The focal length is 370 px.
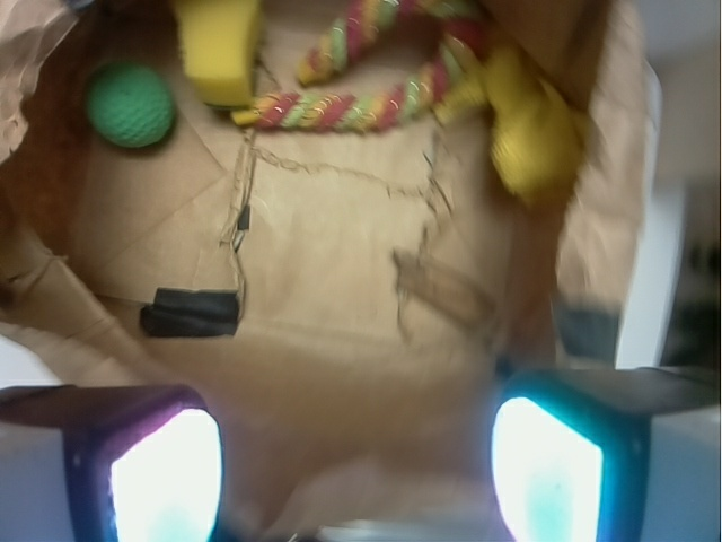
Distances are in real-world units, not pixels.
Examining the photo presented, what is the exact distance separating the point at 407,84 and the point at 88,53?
0.577 ft

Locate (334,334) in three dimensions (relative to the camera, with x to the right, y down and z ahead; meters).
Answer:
(-0.005, 0.035, 0.224)

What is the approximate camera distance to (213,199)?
0.684 ft

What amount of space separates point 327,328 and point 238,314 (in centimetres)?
5.3

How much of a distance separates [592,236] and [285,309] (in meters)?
0.157

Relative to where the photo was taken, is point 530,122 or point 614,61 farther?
point 530,122

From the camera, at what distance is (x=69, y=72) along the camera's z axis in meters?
0.181

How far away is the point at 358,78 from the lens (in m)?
0.212

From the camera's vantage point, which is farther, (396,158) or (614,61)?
(396,158)

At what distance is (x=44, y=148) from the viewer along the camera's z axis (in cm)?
18.0

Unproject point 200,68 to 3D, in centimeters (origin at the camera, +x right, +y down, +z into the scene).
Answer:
(-6.3, -9.2, 16.0)

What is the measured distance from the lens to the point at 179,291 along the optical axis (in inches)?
8.26

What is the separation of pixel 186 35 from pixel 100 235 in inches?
4.52

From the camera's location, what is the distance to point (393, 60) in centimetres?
21.2

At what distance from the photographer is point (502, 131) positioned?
0.577ft

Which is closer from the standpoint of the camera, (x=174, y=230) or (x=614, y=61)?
(x=614, y=61)

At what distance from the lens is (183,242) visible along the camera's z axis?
0.208 meters

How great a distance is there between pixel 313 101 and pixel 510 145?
10.6cm

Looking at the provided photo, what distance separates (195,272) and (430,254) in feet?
0.448

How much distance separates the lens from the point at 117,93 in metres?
0.167

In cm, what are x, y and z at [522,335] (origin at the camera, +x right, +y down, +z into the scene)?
(10.2, 3.4, 20.7)
